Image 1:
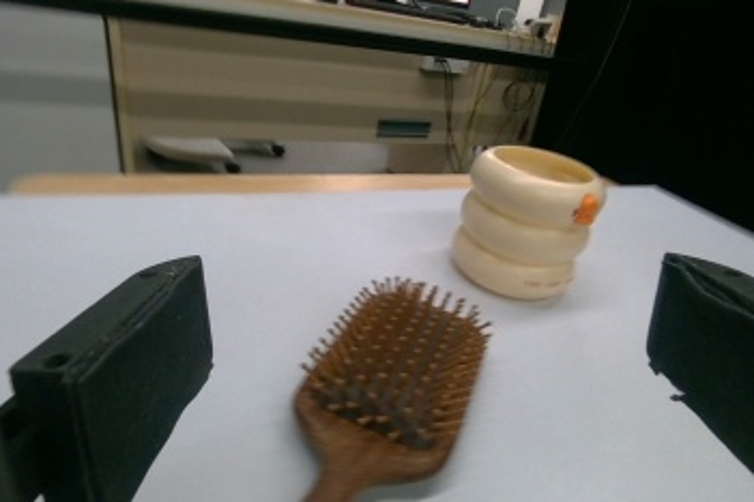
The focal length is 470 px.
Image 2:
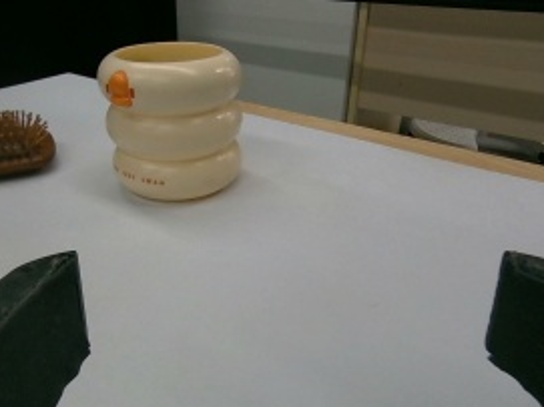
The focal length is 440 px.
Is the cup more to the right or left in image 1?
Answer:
right
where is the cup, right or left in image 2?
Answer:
left
